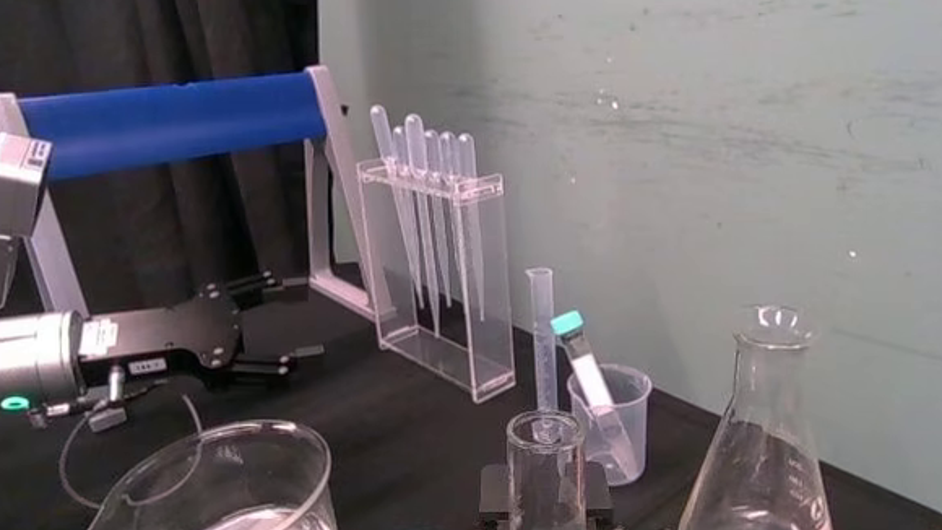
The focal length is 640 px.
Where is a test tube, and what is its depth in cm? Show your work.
Location: (548, 469)
Opposite edges: (510, 513), (583, 511)
Span in pixels = √((583 − 510)² + (513 − 511)²) = 73 px
True span ≈ 1.7 cm
Depth = focal length × true span ÷ span in pixels = 640 × 1.7 ÷ 73 = 14.9 cm
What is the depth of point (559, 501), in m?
0.143
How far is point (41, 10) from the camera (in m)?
1.025
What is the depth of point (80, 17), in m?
1.028
